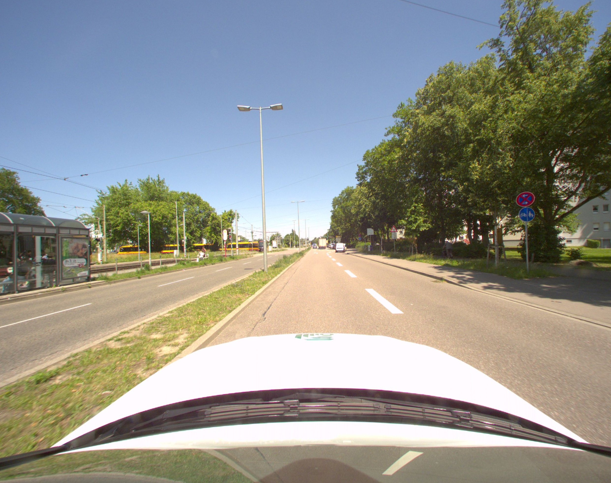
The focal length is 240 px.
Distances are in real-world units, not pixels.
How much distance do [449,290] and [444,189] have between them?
18675mm

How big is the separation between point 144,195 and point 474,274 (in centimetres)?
7230

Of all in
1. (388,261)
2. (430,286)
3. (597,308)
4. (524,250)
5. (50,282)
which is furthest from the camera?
(388,261)

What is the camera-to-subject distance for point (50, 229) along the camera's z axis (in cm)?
1012

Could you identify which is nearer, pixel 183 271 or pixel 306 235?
pixel 183 271

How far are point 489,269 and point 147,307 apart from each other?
13412 mm

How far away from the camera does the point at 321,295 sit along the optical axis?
23.4 ft

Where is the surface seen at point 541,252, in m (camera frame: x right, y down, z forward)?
(14.10, 0.65, 13.80)

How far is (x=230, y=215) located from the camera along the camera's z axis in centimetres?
7479

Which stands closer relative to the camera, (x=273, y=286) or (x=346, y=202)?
(x=273, y=286)

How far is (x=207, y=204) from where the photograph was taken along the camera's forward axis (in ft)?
258

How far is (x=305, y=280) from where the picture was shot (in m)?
10.3

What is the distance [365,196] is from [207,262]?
32650 millimetres

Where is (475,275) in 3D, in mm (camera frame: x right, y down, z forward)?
(7323, 1425, 10025)

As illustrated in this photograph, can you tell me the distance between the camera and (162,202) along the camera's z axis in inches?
2492

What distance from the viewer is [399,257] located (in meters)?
22.3

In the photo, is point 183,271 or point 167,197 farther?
point 167,197

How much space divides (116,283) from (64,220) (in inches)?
142

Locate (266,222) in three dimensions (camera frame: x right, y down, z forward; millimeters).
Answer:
(-2024, -963, 12373)

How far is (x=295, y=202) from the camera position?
39.5m

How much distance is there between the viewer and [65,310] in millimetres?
6699

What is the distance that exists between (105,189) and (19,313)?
66.5 metres

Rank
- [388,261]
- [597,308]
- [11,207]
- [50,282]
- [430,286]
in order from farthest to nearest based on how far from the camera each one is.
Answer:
[11,207] > [388,261] > [50,282] > [430,286] > [597,308]
